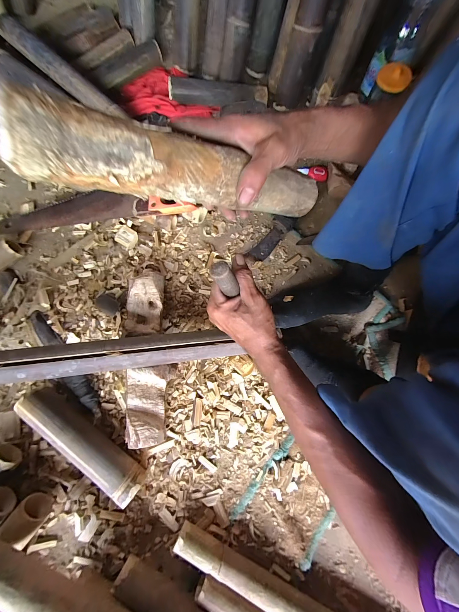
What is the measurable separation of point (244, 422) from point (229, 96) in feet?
2.651

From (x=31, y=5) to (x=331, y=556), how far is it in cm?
162.1

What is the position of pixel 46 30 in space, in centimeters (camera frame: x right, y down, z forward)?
(-52.9, -80.0, 63.4)

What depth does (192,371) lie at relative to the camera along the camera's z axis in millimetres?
519

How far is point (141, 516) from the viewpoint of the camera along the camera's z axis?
47.5 cm

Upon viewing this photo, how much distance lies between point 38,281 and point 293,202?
0.580 metres

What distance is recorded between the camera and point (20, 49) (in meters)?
0.552

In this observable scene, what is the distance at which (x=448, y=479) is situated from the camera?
5.28 inches

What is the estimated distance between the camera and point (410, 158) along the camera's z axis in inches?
8.47

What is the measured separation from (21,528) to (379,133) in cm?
79.9

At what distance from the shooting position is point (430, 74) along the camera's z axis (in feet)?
0.579

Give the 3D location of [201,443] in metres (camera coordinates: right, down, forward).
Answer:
(-0.055, 0.269, 0.500)

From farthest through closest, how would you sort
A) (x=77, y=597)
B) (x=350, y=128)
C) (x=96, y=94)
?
(x=96, y=94)
(x=77, y=597)
(x=350, y=128)

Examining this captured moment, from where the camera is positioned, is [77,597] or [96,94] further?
[96,94]

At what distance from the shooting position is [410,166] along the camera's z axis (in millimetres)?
221

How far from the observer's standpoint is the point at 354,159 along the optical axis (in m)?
0.313

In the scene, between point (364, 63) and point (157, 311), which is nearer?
point (157, 311)

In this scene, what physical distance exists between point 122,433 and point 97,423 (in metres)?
0.052

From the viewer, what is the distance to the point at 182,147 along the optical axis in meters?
0.210

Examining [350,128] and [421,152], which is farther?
[350,128]

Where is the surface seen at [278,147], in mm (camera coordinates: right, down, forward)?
(50, -163, 233)

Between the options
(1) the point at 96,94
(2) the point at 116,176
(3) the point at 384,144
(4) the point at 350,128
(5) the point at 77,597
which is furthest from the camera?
(1) the point at 96,94

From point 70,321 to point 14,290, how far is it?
156 mm
